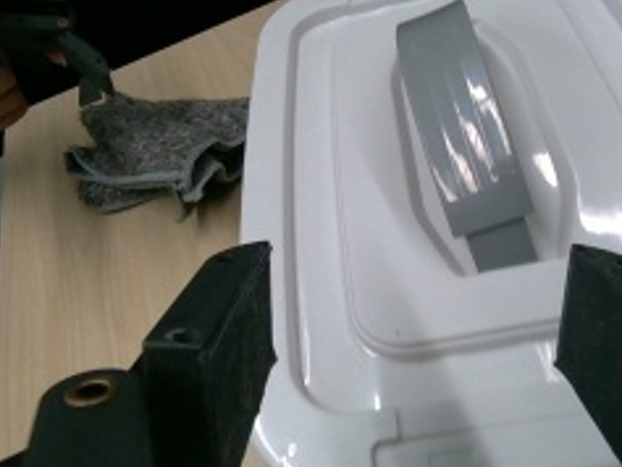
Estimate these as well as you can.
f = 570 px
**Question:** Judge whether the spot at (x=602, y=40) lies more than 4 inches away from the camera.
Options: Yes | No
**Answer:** Yes

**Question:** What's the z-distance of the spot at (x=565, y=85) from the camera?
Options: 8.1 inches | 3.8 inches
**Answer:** 8.1 inches

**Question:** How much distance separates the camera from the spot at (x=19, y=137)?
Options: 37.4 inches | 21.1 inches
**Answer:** 21.1 inches

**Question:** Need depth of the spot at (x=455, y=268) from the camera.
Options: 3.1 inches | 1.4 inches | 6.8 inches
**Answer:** 6.8 inches

